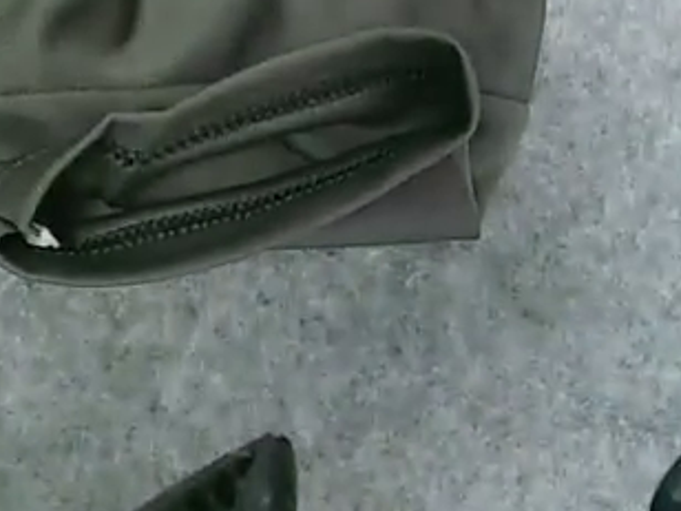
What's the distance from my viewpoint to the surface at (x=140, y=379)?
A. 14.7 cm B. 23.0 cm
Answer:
B.
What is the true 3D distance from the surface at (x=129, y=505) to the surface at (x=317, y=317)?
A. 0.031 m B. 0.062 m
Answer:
B.
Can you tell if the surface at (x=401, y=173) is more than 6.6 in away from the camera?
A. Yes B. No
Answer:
A.
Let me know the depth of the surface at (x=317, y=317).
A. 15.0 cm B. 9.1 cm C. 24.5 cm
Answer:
C.
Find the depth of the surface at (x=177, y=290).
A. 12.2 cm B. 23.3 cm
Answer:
B.
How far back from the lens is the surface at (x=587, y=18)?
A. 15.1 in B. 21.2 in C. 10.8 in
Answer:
C.
